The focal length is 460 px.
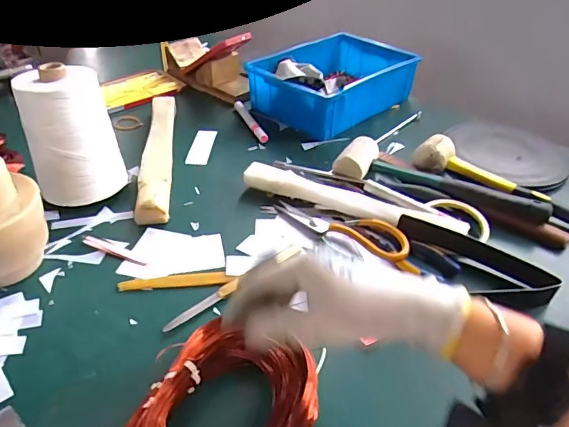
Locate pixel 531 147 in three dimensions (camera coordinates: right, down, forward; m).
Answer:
(0.405, -0.109, 0.756)

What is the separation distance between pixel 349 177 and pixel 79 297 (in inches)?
14.86

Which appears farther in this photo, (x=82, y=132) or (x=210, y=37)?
(x=210, y=37)

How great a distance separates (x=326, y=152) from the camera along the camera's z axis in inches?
29.79

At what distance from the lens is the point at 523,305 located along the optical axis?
535mm

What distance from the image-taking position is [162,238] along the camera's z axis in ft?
1.868

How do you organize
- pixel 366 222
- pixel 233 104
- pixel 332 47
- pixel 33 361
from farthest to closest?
pixel 332 47 > pixel 233 104 > pixel 366 222 > pixel 33 361

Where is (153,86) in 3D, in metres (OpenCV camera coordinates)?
(-0.269, -0.263, 0.949)

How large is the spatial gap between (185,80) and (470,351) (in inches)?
31.69

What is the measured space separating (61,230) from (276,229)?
269 millimetres

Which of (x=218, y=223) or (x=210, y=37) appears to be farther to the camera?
(x=210, y=37)

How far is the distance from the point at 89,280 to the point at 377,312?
0.348 m

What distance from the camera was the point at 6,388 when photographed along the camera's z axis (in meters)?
0.402

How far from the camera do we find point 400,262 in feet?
1.750

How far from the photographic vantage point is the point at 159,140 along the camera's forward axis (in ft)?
2.358

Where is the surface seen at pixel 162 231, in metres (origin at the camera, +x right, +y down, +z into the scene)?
(-0.153, 0.023, 0.580)

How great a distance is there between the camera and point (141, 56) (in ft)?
3.739

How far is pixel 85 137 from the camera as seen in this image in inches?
23.20

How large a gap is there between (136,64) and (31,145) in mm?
643

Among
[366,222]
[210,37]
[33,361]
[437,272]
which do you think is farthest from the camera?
[210,37]

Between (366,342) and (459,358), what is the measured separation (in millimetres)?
151

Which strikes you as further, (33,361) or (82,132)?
(82,132)

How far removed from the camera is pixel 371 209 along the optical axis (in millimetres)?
588
